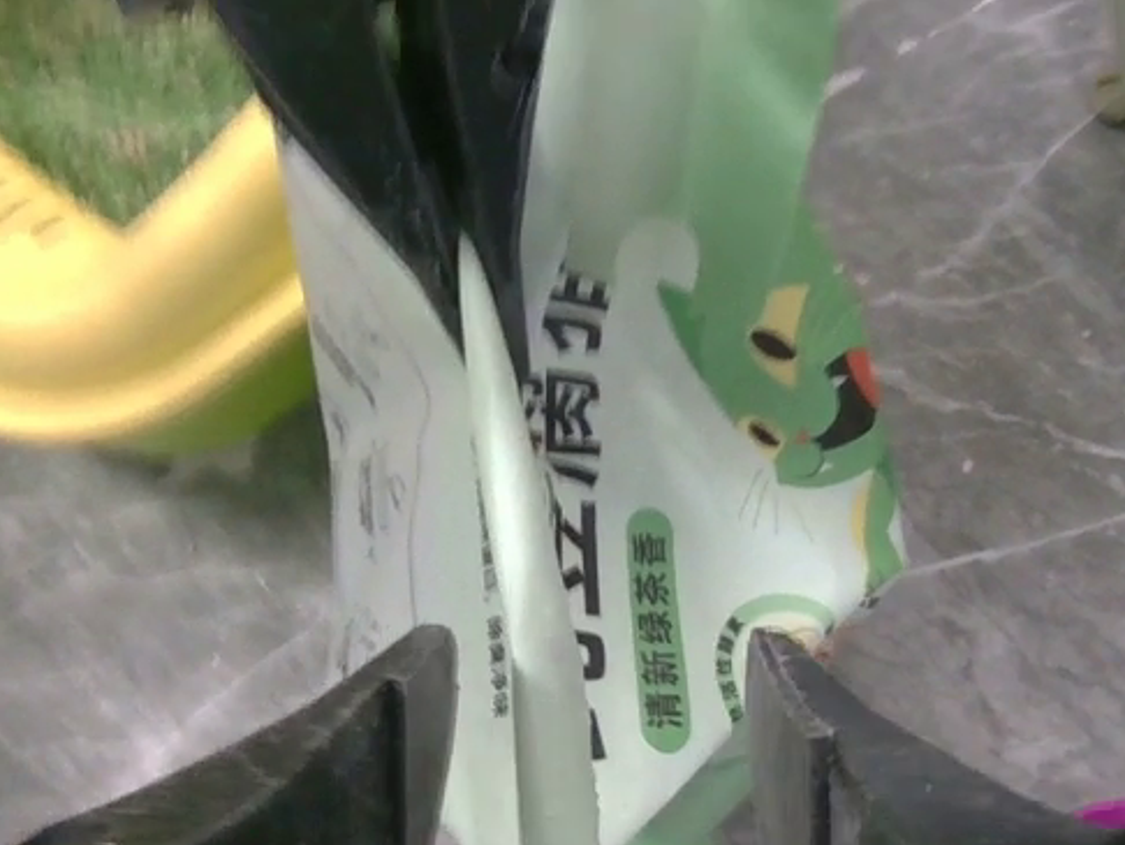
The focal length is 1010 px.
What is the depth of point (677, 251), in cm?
22.9
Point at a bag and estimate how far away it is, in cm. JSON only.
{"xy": [684, 522], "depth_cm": 23.2}
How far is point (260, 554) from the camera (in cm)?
35.5
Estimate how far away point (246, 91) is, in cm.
38.9
